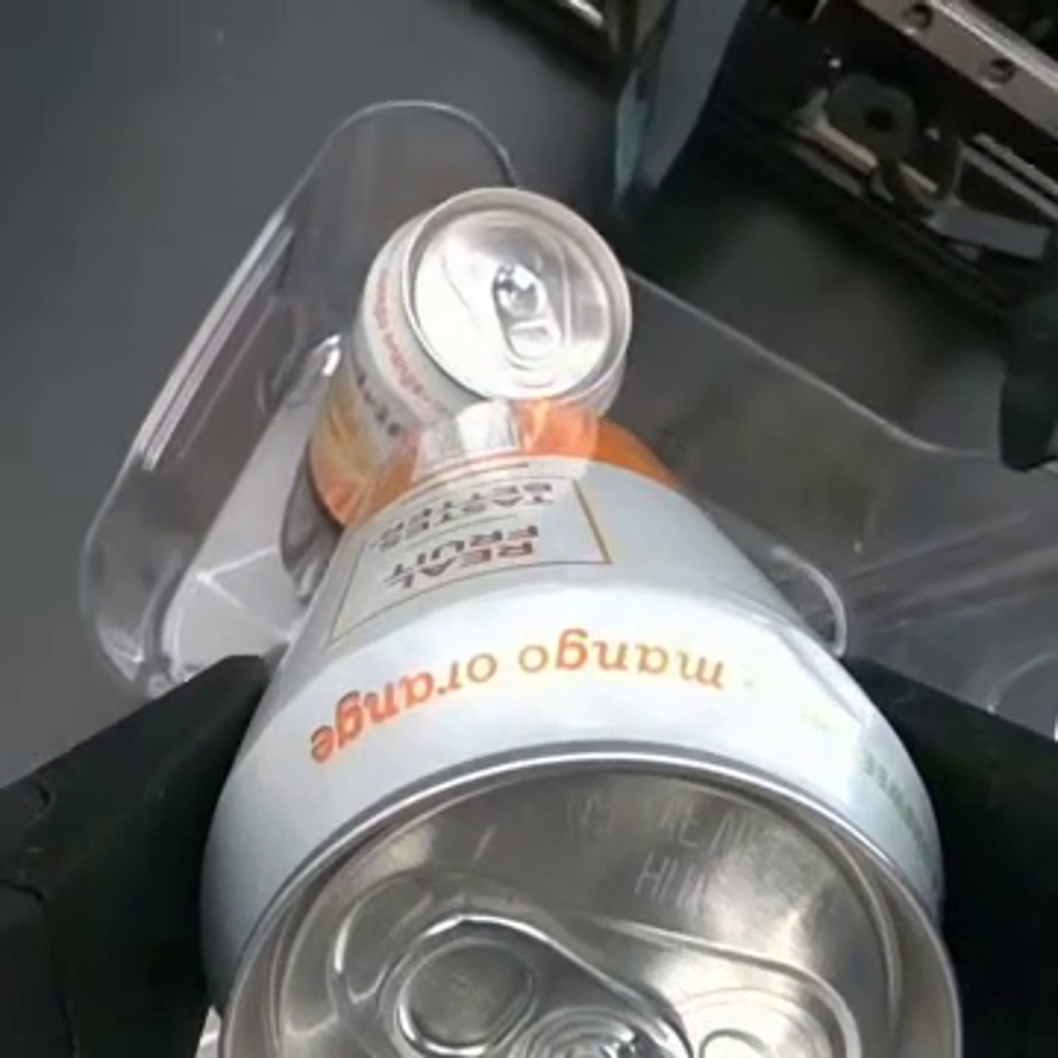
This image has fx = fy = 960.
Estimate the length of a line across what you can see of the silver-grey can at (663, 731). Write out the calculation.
Actual size ~ 5.2 cm
Edge pixels: (251, 731), (889, 731)
Size in the image = 889 - 251 = 638 px
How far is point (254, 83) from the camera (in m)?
0.366
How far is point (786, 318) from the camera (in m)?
0.404
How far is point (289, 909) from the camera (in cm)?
6.9
